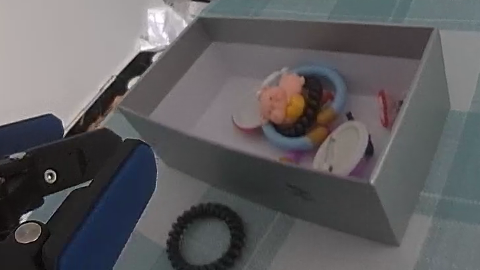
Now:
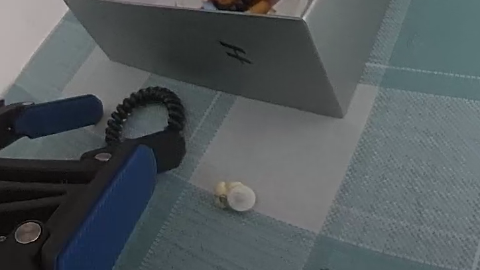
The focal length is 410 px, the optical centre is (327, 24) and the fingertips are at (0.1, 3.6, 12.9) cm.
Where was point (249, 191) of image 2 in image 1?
out of view
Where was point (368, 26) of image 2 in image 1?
[425, 160]
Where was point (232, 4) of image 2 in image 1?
[291, 128]
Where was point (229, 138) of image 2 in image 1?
[289, 259]
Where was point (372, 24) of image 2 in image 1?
[428, 156]
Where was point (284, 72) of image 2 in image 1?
[344, 208]
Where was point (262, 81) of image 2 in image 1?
[322, 211]
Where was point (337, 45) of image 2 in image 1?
[396, 184]
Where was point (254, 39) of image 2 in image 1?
[321, 187]
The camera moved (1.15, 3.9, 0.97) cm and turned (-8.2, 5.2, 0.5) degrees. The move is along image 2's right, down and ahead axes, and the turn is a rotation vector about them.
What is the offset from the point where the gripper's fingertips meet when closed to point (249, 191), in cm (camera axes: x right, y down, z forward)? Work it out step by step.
In image 1: out of view, so can't triangulate
Depth ≈ 16.1 cm
Right of the camera ≈ -3.3 cm
Down from the camera ≈ 7.1 cm
From the fingertips = (right, down, depth) − fingertips = (-3.3, 7.1, 16.1) − (0.1, 3.6, 12.9) = (-3.4, 3.5, 3.2) cm
If I closed now, would that point be between the fingertips? no
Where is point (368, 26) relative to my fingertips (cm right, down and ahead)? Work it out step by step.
In image 1: (425, 160)
Lens distortion: too large to triangulate
Depth ≈ 19.9 cm
Right of the camera = (x − centre x) × depth ÷ focal length = (368 − 327) × 19.9 ÷ 410 = 2.0 cm
Down from the camera = (y − centre y) × depth ÷ focal length = (26 − 24) × 19.9 ÷ 410 = 0.1 cm
From the fingertips = (right, down, depth) − fingertips = (2.0, 0.1, 19.9) − (0.1, 3.6, 12.9) = (1.9, -3.5, 7.0) cm
If I closed now, would that point be between the fingertips? no
